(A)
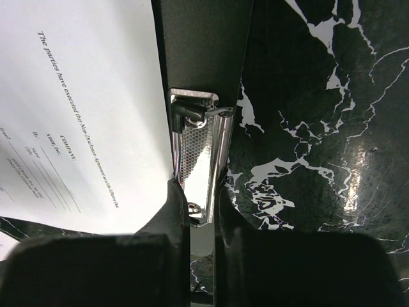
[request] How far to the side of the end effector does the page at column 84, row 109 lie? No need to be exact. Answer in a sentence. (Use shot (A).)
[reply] That's 6 centimetres to the left.
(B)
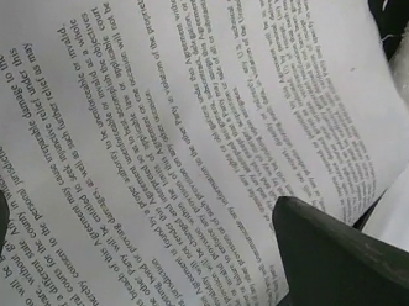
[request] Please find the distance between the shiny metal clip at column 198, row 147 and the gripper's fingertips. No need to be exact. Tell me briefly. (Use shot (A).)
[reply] Around 3 centimetres, I'd say.
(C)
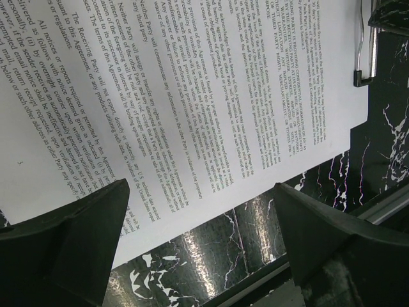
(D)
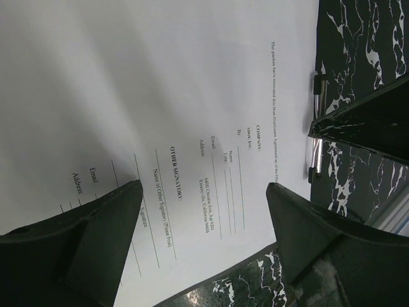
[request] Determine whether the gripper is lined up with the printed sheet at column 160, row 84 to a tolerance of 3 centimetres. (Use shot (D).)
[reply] nope
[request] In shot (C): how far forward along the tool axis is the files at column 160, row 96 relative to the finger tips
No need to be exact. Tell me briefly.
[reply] 6 centimetres or so.
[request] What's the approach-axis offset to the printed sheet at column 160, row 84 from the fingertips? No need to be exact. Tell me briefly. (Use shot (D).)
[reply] Approximately 4 centimetres.
